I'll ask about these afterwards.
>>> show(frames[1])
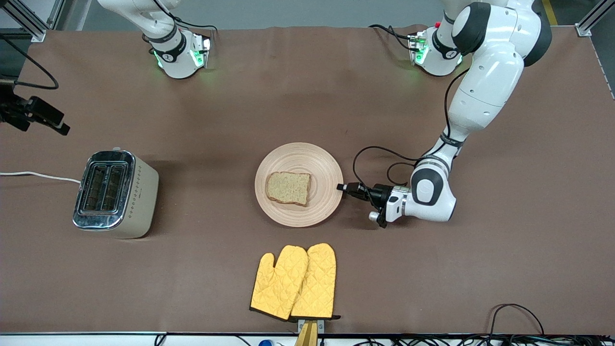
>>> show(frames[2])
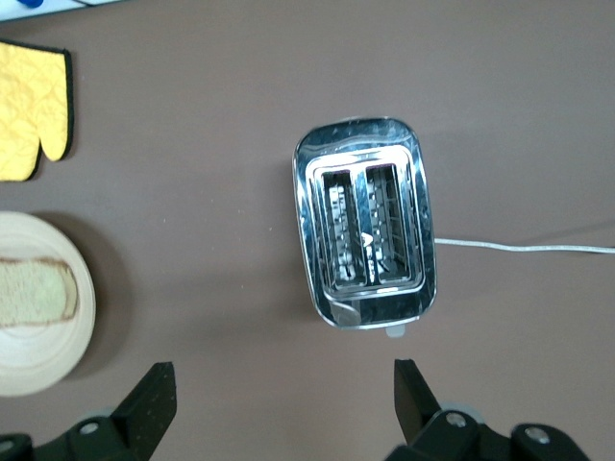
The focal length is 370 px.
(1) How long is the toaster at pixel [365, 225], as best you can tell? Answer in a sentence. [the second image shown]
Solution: Lengthwise, the toaster at pixel [365, 225] comes in at around 248 mm.
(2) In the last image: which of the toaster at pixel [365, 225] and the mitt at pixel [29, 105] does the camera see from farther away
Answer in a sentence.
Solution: Between the toaster at pixel [365, 225] and the mitt at pixel [29, 105], the greater distance from the camera belongs to the mitt.
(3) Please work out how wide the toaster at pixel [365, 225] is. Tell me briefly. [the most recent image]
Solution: Width-wise, the toaster at pixel [365, 225] comes in at 156 mm.
